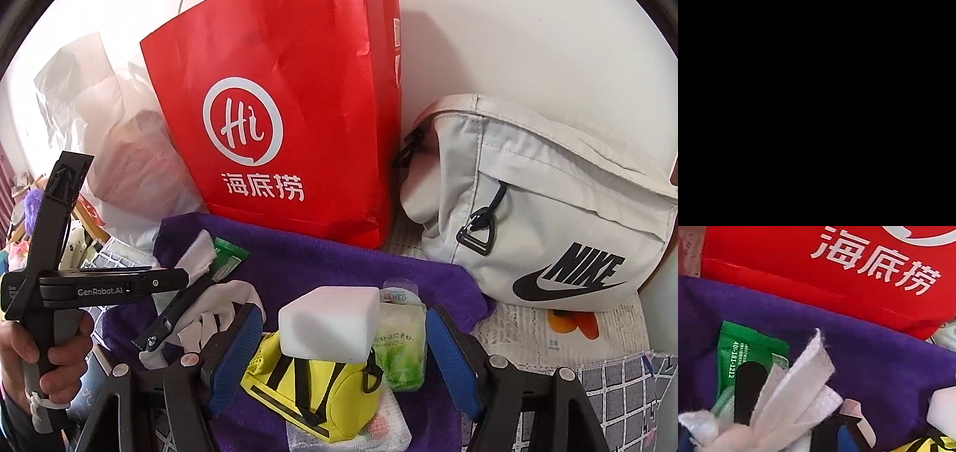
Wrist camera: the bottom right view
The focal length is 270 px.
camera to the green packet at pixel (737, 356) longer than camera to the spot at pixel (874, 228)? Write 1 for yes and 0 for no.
1
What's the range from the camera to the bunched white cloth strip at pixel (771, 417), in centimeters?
12.7 cm
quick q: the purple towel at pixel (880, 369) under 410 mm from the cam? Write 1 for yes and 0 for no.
1
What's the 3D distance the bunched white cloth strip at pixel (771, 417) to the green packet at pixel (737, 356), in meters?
0.063 m
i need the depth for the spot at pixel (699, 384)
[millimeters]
153 mm
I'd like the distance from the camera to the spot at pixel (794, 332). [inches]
7.9 in
